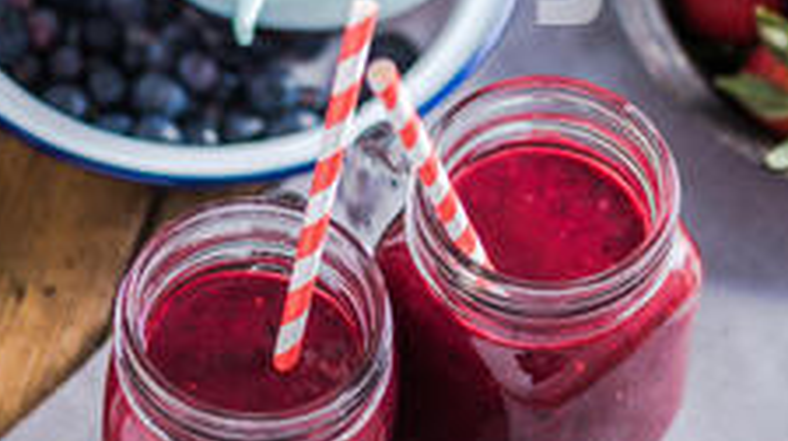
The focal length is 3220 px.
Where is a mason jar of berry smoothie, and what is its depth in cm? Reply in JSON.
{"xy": [246, 432], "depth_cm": 88.2}
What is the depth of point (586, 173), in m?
0.958
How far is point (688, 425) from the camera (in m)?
1.011
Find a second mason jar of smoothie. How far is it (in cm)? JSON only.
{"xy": [541, 306], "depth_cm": 90.7}
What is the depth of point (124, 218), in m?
1.055
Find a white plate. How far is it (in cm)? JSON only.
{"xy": [229, 162], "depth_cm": 103.4}
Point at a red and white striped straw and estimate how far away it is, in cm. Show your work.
Location: (323, 183)
Endpoints: (281, 369), (365, 1)
Size in pixels = √((365 − 281)² + (369 − 1)²) = 377 px
Actual size ≈ 10.2 cm
Distance = focal length × actual size ÷ size in pixels = 3220 × 10.2 ÷ 377 = 87.1 cm
